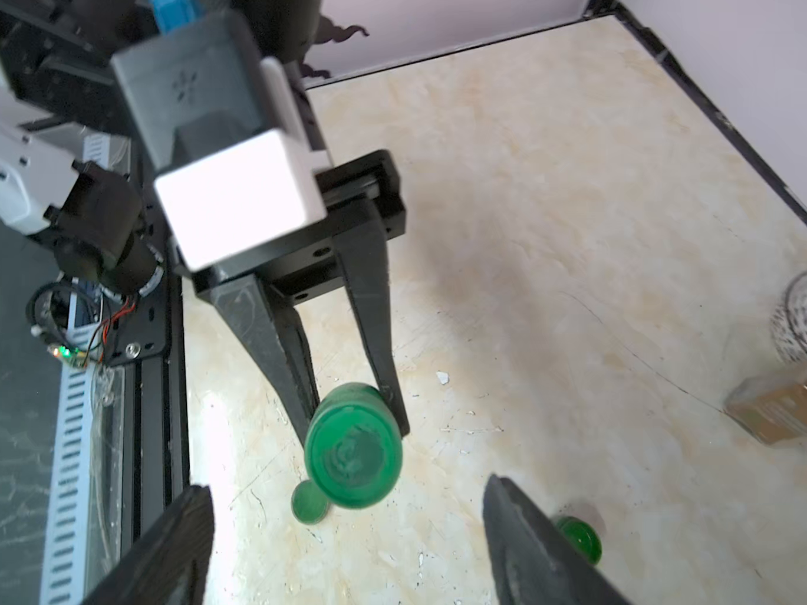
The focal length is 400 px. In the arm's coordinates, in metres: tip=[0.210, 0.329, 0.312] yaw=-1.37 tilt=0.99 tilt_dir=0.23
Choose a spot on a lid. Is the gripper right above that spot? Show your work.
Lid: pixel (353, 458)
Going straight down, the gripper lands at: (353, 509)
Gap right in the image ≈ 0.000 m
Gap up in the image ≈ 0.013 m
Image right, in the arm's axes = (cos(yaw), sin(yaw)) = (cos(-1.37), sin(-1.37)) = (0.199, -0.980)
Image up, in the arm's axes = (-sin(yaw), cos(yaw)) = (0.980, 0.199)
Move = gap right × image right + gap up × image up = 0.000 × (0.199, -0.980) + 0.013 × (0.980, 0.199) = (0.013, 0.003) m
Target = tip + move = (0.210, 0.329) + (0.013, 0.003) = (0.223, 0.332) m
Distance to move = √(0.013² + 0.003²) = 0.013 m
Lined up (within 0.02 m)? 0.013 < 0.02, so yes
